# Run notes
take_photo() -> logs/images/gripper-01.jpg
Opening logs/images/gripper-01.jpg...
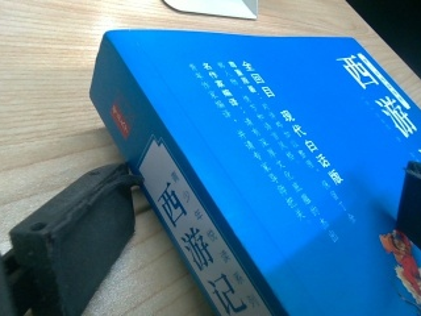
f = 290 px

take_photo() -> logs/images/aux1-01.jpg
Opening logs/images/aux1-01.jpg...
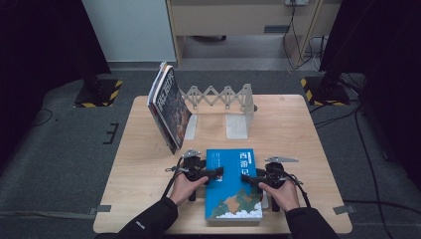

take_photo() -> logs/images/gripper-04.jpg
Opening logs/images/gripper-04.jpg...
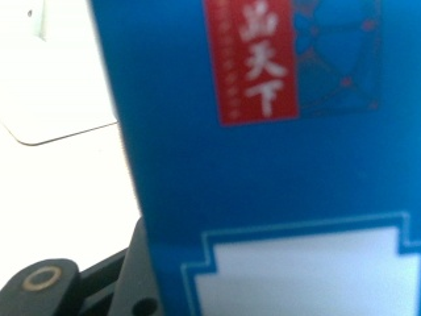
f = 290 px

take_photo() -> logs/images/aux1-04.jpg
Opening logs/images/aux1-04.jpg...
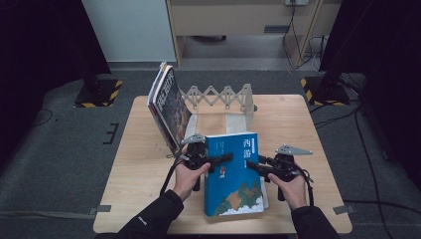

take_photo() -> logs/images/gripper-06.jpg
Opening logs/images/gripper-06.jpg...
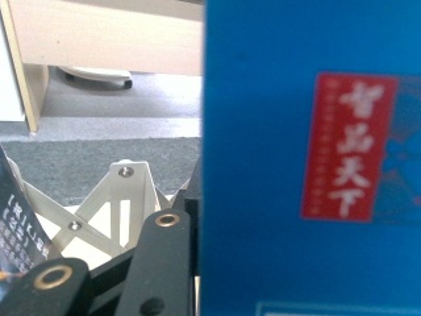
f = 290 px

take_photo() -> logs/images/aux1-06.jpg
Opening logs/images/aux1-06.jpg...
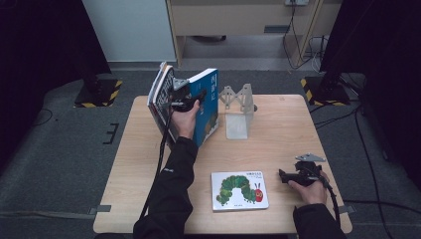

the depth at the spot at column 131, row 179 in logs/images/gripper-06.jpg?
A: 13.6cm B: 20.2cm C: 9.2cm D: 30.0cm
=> B
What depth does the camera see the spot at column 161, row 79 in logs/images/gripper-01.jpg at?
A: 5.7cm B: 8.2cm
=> B
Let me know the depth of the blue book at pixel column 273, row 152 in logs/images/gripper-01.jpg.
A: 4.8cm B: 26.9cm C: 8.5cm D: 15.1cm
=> C
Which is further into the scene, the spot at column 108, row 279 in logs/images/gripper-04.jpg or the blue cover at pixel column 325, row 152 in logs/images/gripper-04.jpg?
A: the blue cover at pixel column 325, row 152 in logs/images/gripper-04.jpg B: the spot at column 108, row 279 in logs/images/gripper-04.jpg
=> B
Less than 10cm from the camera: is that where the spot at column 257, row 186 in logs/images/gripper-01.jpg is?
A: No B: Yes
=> B
